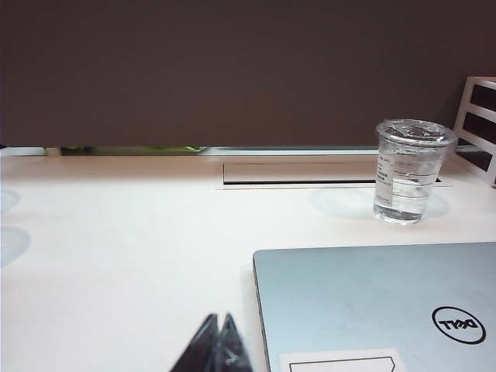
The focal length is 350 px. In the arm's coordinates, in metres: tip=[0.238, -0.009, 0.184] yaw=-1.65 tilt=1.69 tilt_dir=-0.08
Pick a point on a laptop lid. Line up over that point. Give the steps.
Laptop lid: at (421, 300)
Going straight down, the gripper lands: below the image
Error right in the image ≈ 0.159 m
Error up in the image ≈ 0.182 m
Image right, in the arm's axes = (cos(yaw), sin(yaw)) = (cos(-1.65), sin(-1.65)) = (-0.079, -0.997)
Image up, in the arm's axes = (-sin(yaw), cos(yaw)) = (0.997, -0.079)
Move = error right × image right + error up × image up = 0.159 × (-0.079, -0.997) + 0.182 × (0.997, -0.079) = (0.169, -0.173) m
New position = tip + move = (0.238, -0.009) + (0.169, -0.173) = (0.407, -0.182) m
Length of the move = √(0.169² + (-0.173)²) = 0.242 m
Lined up to begin with (within 0.02 m)? 0.242 ≥ 0.02, so no
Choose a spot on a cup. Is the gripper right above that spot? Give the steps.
Cup: at (414, 146)
Going straight down, the gripper lands: below the image
Error right in the image ≈ 0.197 m
Error up in the image ≈ 0.331 m
Image right, in the arm's axes = (cos(yaw), sin(yaw)) = (cos(-1.65), sin(-1.65)) = (-0.079, -0.997)
Image up, in the arm's axes = (-sin(yaw), cos(yaw)) = (0.997, -0.079)
Move = error right × image right + error up × image up = 0.197 × (-0.079, -0.997) + 0.331 × (0.997, -0.079) = (0.314, -0.223) m
New position = tip + move = (0.238, -0.009) + (0.314, -0.223) = (0.552, -0.232) m
Length of the move = √(0.314² + (-0.223)²) = 0.385 m
Lined up (within 0.02 m)? 0.385 ≥ 0.02, so no
